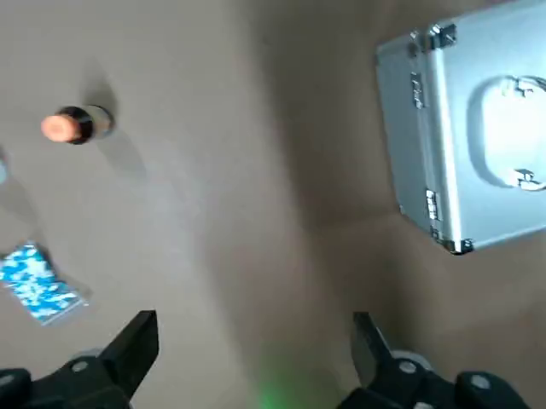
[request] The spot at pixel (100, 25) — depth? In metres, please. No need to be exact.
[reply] 0.41
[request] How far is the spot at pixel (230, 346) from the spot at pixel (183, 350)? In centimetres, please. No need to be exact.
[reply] 8
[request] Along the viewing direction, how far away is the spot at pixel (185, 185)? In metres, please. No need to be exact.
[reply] 0.49
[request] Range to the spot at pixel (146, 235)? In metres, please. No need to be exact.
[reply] 0.51
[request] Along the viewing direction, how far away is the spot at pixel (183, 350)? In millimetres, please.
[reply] 582
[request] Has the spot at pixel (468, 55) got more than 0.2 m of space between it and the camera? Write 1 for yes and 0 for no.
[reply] 1
